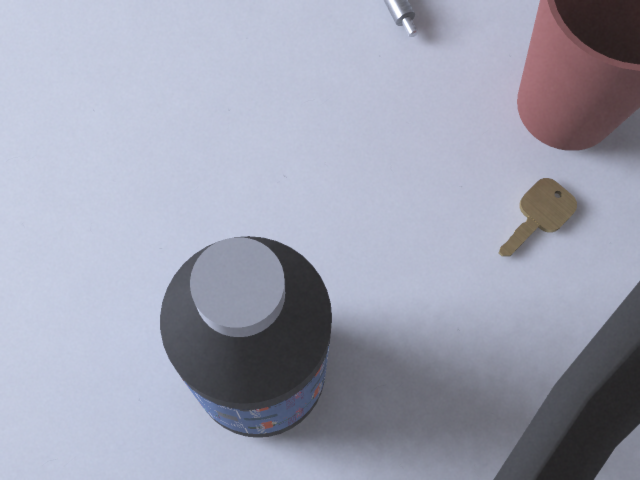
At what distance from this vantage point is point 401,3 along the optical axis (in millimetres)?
471

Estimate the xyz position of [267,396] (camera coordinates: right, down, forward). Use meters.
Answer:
(-0.019, 0.055, 0.305)

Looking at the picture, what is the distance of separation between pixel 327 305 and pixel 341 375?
0.349ft

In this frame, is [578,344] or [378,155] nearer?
[578,344]

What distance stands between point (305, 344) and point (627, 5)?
0.811ft

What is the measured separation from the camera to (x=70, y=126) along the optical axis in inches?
17.92

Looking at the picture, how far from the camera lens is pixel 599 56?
35.9 cm

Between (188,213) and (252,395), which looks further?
(188,213)

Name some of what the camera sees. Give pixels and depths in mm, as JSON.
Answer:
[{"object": "plug", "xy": [402, 15], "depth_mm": 469}]

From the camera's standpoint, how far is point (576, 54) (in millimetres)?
365

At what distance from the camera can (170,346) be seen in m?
0.308

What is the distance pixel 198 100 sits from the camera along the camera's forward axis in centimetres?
46.2

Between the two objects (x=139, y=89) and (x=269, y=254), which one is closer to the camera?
(x=269, y=254)

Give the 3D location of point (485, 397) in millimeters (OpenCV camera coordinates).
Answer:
(79, 75, 412)

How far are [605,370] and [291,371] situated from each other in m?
0.162

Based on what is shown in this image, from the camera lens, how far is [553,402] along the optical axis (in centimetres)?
15.6

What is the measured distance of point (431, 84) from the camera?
0.468m

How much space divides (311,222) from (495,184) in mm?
98
